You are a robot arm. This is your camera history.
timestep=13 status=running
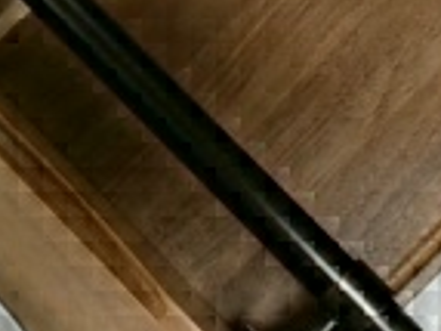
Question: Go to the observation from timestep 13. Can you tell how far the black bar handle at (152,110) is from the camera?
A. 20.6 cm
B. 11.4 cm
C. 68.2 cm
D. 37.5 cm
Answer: D

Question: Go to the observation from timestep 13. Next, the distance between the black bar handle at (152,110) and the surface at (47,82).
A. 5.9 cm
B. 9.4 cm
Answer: B

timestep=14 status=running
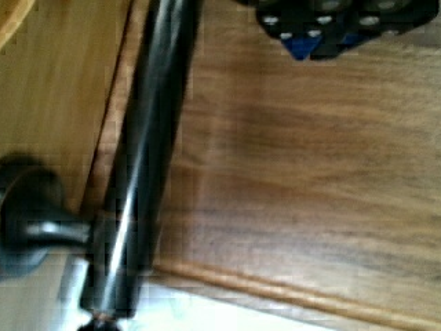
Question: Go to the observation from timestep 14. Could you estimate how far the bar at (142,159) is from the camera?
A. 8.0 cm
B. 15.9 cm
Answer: B

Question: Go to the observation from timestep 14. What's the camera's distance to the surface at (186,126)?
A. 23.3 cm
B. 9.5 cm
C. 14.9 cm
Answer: A

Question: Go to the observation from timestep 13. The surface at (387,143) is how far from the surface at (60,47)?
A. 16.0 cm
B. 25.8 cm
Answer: A

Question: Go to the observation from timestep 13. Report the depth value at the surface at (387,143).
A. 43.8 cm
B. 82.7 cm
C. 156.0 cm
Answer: A

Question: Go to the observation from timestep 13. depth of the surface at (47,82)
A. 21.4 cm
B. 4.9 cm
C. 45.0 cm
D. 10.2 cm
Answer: C

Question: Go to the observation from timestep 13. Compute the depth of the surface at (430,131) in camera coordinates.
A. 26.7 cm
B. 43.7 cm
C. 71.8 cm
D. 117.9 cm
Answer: B

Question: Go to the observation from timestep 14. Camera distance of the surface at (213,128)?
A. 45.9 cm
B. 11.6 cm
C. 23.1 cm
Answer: C

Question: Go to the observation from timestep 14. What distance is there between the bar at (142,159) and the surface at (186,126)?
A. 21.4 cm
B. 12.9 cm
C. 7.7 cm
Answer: C

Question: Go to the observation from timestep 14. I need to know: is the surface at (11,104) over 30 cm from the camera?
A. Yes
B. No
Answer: B

